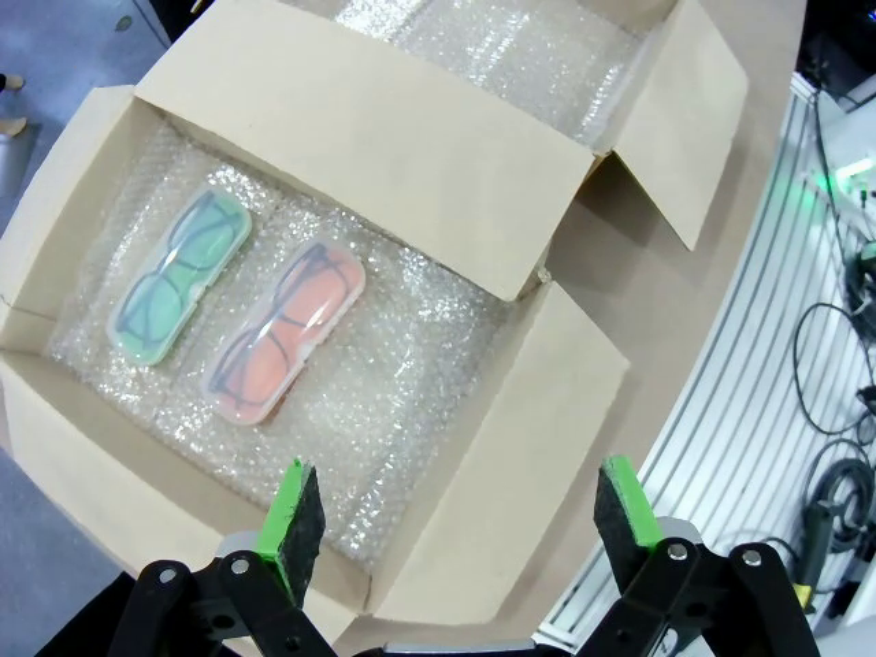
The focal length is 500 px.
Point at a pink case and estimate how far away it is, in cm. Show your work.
Location: (289, 336)
Edge pixels: (221, 414), (347, 250)
Size in the image = sqrt((347 - 221)**2 + (414 - 250)**2) = 207 px
Real size ~ 17.3 cm
Depth = focal length * real size / size in the image = 500 * 17.3 / 207 = 41.8 cm
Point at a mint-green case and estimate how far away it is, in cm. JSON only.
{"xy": [179, 278], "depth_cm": 39.3}
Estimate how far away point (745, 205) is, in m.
0.441
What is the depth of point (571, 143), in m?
0.343
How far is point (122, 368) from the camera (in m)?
0.380
